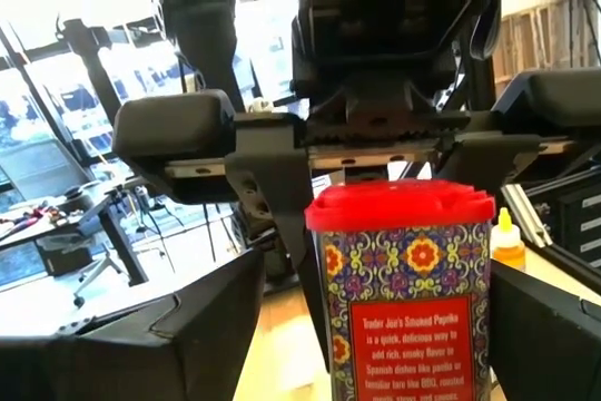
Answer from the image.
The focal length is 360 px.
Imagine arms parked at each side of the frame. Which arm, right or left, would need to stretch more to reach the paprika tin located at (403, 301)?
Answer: left
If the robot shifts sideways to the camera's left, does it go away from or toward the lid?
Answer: away from
